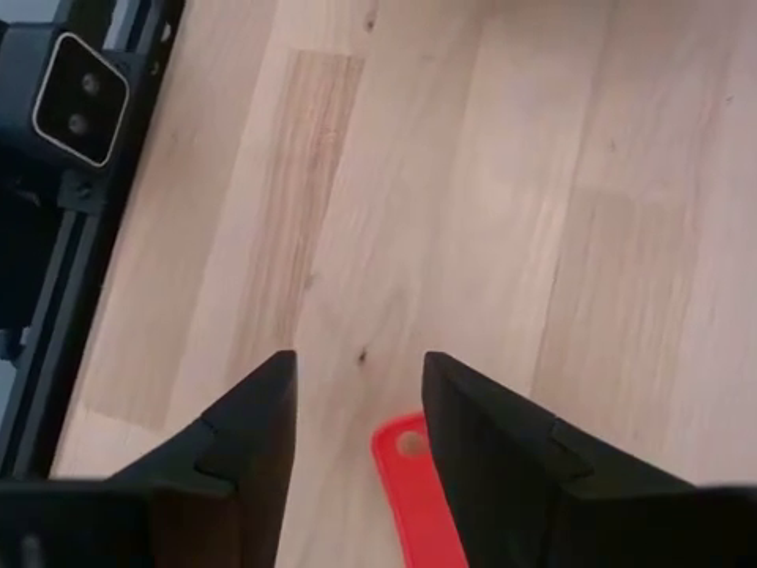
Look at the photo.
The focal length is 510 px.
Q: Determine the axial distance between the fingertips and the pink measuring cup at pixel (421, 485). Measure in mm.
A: 47 mm
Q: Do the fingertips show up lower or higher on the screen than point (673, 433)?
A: higher
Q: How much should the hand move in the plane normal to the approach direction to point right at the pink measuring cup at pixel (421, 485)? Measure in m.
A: right by 0.026 m, down by 0.076 m
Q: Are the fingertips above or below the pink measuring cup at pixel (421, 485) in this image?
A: above
